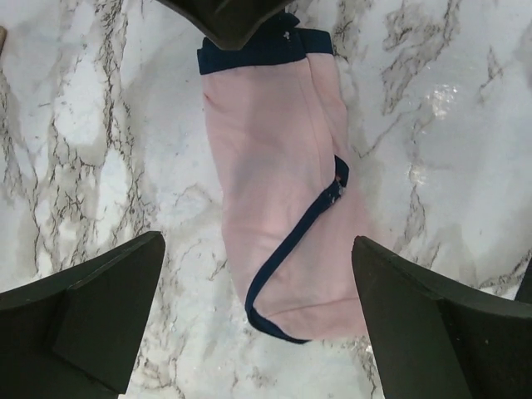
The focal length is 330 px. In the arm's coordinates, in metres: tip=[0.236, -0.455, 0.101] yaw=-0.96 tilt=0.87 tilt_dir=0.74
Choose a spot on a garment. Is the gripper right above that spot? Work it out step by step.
Garment: at (294, 216)
Where the gripper would land: (276, 229)
Gap right in the image ≈ 0.012 m
Gap up in the image ≈ 0.009 m
Image right, in the arm's axes = (cos(yaw), sin(yaw)) = (cos(-0.96), sin(-0.96)) = (0.574, -0.819)
Image up, in the arm's axes = (-sin(yaw), cos(yaw)) = (0.819, 0.574)
Move = gap right × image right + gap up × image up = 0.012 × (0.574, -0.819) + 0.009 × (0.819, 0.574) = (0.014, -0.005) m
Goal = tip + move = (0.236, -0.455) + (0.014, -0.005) = (0.250, -0.460) m
Distance to move = √(0.014² + (-0.005)²) = 0.015 m
Lined up (within 0.02 m)? 0.015 < 0.02, so yes
